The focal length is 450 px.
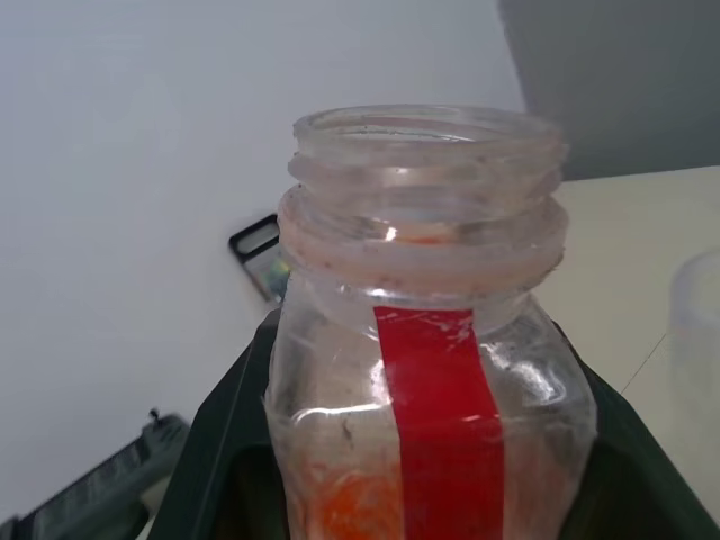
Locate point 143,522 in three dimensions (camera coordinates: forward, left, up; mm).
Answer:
(415, 204, -233)

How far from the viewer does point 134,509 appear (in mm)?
410

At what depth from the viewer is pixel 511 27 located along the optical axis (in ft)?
2.714

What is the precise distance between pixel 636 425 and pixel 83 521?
18.53 inches

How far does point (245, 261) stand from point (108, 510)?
11.68 inches

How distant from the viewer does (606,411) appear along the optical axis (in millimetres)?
66

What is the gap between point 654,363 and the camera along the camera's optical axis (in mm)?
332

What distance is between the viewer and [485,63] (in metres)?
0.817

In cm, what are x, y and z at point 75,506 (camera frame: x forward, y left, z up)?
(39.5, 25.5, -20.9)

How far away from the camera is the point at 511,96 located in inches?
33.58

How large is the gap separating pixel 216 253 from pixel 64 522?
0.309m

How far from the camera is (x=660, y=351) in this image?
34.0 centimetres

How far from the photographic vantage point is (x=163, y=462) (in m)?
0.417

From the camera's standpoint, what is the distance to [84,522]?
15.29 inches

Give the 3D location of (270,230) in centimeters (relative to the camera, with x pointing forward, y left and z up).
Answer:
(58.7, 11.8, 5.7)
